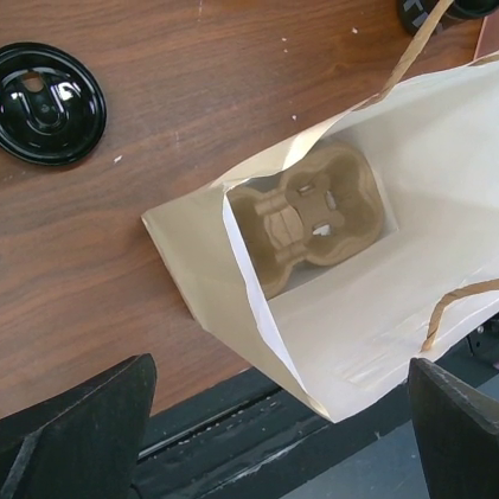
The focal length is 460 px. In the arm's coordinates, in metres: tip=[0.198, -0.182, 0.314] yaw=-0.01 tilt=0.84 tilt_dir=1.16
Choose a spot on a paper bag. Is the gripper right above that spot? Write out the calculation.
Paper bag: pixel (491, 180)
Spot straight below the gripper: (158, 288)
Offset right in the picture ≈ 0.200 m
Offset up in the picture ≈ 0.086 m
Picture right, in the arm's axes = (cos(yaw), sin(yaw)) = (cos(-0.01), sin(-0.01)) = (1.000, -0.010)
Picture up, in the arm's axes = (-sin(yaw), cos(yaw)) = (0.010, 1.000)
Move = offset right * picture right + offset up * picture up = 0.200 * (1.000, -0.010) + 0.086 * (0.010, 1.000) = (0.201, 0.084) m
New position = tip + move = (0.198, -0.182) + (0.201, 0.084) = (0.399, -0.098) m
Distance to move = sqrt(0.201^2 + 0.084^2) = 0.218 m
Lined up (within 0.02 m)? 0.218 >= 0.02, so no
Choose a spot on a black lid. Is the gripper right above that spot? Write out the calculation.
Black lid: pixel (38, 100)
Spot straight below the gripper: (158, 288)
Offset right in the picture ≈ -0.092 m
Offset up in the picture ≈ 0.153 m
Picture right, in the arm's axes = (cos(yaw), sin(yaw)) = (cos(-0.01), sin(-0.01)) = (1.000, -0.010)
Picture up, in the arm's axes = (-sin(yaw), cos(yaw)) = (0.010, 1.000)
Move = offset right * picture right + offset up * picture up = -0.092 * (1.000, -0.010) + 0.153 * (0.010, 1.000) = (-0.090, 0.154) m
New position = tip + move = (0.198, -0.182) + (-0.090, 0.154) = (0.108, -0.028) m
Distance to move = sqrt((-0.090)^2 + 0.154^2) = 0.178 m
Lined up (within 0.02 m)? 0.178 >= 0.02, so no
